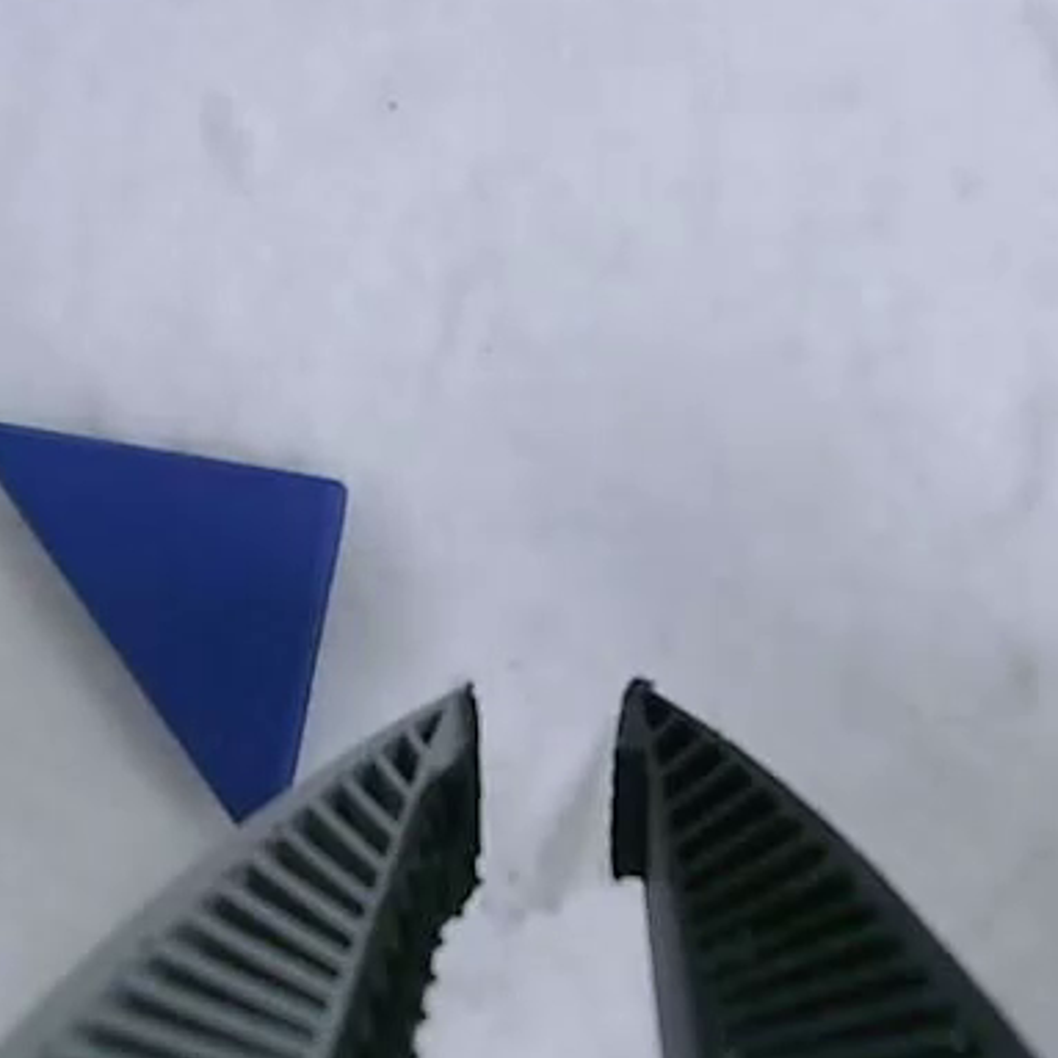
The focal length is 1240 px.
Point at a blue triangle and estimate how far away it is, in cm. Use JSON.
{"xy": [180, 581], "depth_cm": 14.7}
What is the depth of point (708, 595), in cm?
15.7
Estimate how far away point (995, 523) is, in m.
0.159
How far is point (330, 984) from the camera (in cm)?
8.8
